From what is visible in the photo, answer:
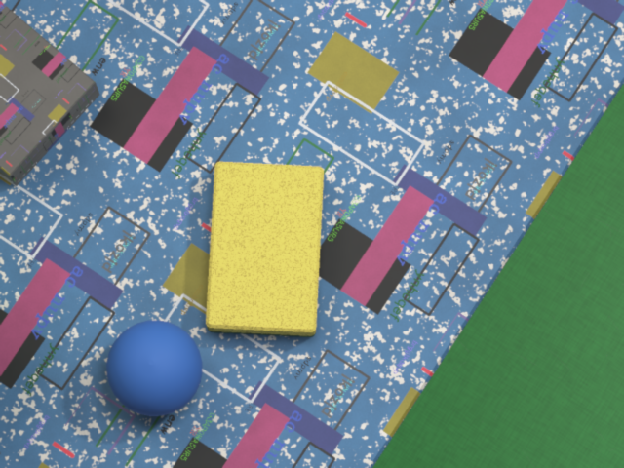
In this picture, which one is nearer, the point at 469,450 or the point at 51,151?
the point at 51,151

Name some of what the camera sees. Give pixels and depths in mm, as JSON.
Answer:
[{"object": "ball", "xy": [154, 368], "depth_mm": 1401}]

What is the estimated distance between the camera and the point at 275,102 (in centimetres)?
149.7

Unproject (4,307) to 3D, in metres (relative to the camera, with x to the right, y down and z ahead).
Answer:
(-0.208, 0.050, 1.471)

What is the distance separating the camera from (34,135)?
1.456 meters

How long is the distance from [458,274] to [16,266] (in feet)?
0.985

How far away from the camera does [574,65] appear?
4.932ft

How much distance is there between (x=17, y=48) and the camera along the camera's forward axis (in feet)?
4.810

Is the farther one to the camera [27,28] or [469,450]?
[469,450]

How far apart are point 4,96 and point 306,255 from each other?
230 mm

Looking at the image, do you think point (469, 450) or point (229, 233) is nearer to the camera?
point (229, 233)

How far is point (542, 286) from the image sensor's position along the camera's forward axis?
2.245 meters

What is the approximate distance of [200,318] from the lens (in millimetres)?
1471

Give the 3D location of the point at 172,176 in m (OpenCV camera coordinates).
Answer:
(-0.096, -0.039, 1.488)

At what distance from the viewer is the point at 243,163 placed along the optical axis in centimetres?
146.3

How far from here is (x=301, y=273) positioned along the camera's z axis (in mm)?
1448

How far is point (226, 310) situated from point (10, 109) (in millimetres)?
199

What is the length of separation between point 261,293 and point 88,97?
0.591 feet
